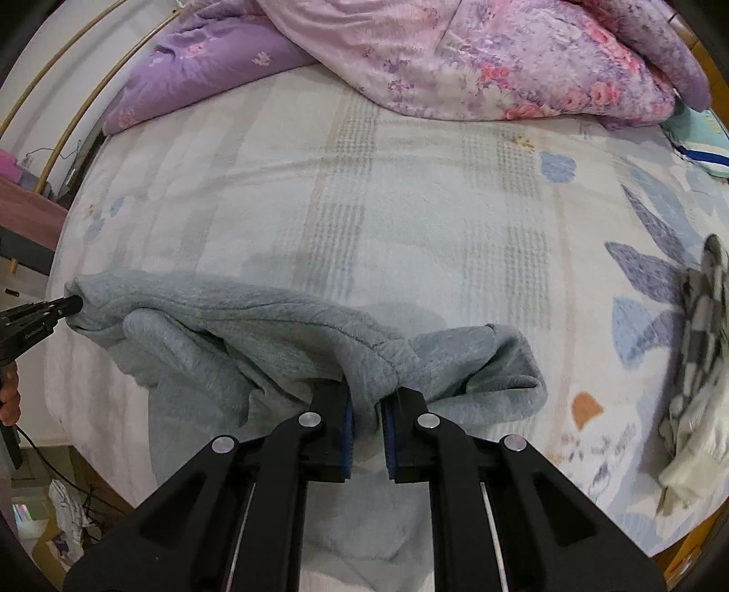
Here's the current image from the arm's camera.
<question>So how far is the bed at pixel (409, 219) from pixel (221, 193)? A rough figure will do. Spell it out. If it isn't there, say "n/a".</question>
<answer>twenty-seven centimetres</answer>
